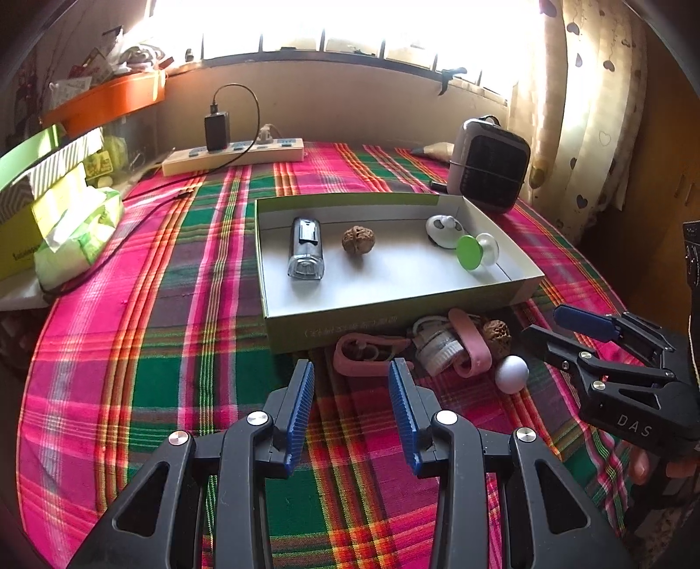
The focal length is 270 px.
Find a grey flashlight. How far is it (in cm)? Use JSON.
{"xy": [306, 254], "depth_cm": 19.7}
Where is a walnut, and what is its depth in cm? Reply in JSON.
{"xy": [358, 238], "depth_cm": 21.8}
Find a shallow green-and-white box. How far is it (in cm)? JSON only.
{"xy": [393, 326], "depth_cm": 17.5}
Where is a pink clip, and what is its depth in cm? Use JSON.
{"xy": [362, 352], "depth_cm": 15.6}
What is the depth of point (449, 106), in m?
0.527
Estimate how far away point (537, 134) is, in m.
0.395
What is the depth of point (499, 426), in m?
0.141
